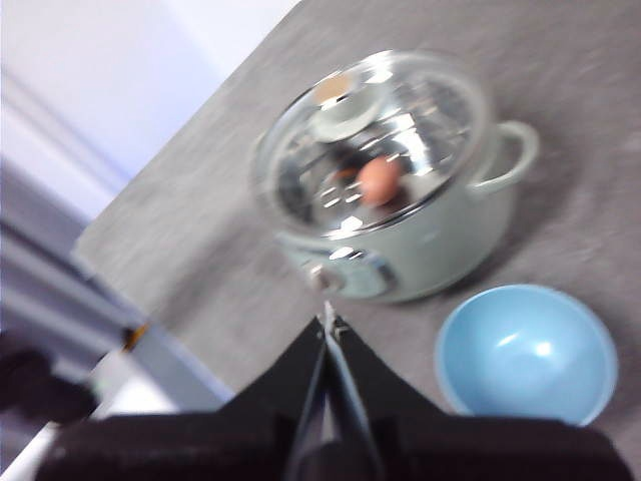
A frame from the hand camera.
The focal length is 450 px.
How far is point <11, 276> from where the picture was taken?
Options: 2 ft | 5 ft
5 ft
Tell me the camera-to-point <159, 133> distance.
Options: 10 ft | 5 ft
5 ft
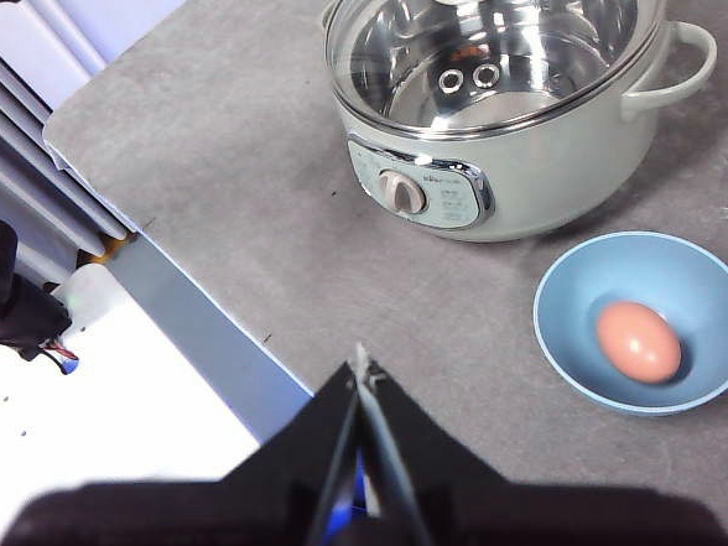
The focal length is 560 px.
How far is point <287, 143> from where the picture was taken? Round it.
2 ft
